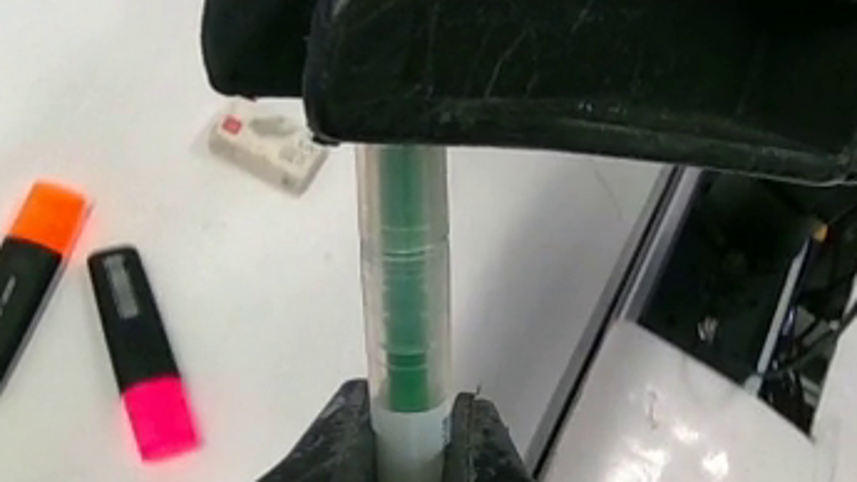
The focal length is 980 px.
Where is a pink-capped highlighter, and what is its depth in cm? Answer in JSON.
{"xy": [157, 411], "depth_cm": 42.6}
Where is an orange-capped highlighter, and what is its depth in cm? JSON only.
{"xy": [43, 237], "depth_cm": 44.8}
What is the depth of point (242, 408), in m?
0.45
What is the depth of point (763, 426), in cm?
52.4
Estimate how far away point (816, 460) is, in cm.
52.9
